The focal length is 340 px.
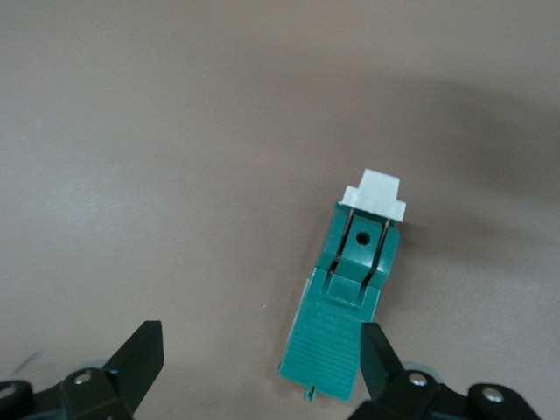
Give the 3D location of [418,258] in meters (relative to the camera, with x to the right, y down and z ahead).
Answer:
(0.098, 0.032, 0.243)

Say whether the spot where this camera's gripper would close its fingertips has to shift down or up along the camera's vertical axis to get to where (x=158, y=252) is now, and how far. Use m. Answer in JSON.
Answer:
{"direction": "up", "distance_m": 0.034}

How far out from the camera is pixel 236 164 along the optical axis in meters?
0.267

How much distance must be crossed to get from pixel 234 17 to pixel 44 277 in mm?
273

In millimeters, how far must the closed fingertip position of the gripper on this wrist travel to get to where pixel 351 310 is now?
63

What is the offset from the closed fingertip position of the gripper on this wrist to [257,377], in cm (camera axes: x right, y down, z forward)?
(-0.6, 4.4, 5.4)

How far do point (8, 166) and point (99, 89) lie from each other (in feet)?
0.311

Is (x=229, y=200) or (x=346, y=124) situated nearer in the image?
(x=229, y=200)

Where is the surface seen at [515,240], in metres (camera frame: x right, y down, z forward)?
(0.172, 0.019, 0.248)

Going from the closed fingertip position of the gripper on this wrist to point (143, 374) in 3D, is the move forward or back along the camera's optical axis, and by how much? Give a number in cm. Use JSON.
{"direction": "back", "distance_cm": 3.3}

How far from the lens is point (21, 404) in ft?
0.314

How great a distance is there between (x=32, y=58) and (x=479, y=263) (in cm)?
41.0

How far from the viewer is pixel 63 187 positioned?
261mm

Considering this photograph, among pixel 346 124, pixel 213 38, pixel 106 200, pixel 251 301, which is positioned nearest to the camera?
pixel 251 301

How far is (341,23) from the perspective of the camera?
0.315 m

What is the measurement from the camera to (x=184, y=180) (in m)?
0.263

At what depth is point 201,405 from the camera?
0.213m

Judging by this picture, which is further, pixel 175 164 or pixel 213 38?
pixel 213 38

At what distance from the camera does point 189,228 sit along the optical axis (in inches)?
9.87

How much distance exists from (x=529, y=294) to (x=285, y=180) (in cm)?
19.1

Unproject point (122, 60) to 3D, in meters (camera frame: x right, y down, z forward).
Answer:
(-0.143, -0.137, 0.301)

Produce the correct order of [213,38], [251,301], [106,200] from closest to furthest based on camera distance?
1. [251,301]
2. [106,200]
3. [213,38]

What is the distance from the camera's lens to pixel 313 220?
0.830 feet

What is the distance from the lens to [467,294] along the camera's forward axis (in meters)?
0.235

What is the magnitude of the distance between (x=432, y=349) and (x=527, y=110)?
21.6 centimetres

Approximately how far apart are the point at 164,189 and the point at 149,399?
145 mm

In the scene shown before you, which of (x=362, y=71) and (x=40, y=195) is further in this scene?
(x=362, y=71)
